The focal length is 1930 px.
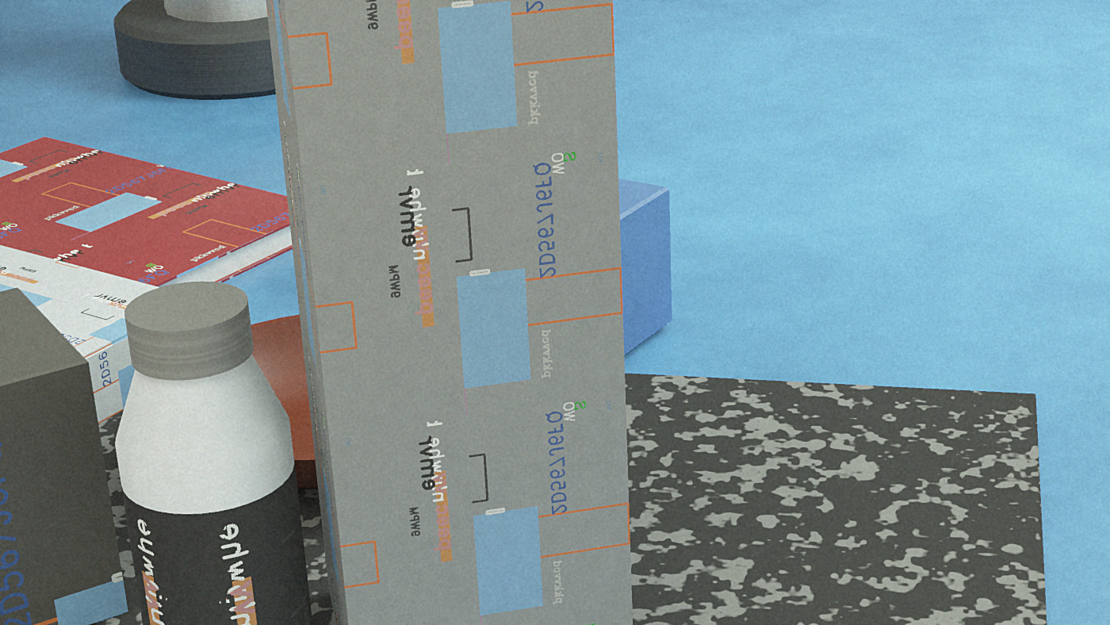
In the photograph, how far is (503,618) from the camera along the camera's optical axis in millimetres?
494

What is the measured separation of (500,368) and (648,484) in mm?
158

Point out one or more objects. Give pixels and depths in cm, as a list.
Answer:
- bottle [208,467]: 46.7 cm

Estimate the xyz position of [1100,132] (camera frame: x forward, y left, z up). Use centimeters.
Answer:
(90.1, -25.5, 8.4)

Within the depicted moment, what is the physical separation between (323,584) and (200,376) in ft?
0.398

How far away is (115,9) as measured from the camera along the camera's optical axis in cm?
118.3

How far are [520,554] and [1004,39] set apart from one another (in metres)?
0.647

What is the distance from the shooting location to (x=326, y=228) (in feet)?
1.449

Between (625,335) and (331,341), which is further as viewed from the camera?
(625,335)

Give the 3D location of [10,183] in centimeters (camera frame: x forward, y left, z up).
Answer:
(86.7, 24.5, 5.8)

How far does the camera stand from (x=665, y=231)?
0.705 meters

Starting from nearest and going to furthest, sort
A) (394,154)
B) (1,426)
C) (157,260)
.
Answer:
(394,154), (1,426), (157,260)

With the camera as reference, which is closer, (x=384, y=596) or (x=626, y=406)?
(x=384, y=596)

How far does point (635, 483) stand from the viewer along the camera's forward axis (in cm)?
61.3

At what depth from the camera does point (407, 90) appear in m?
0.433

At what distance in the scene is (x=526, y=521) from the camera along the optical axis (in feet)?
1.587

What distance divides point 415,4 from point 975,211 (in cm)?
44.5

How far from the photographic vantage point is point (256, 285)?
2.551 ft
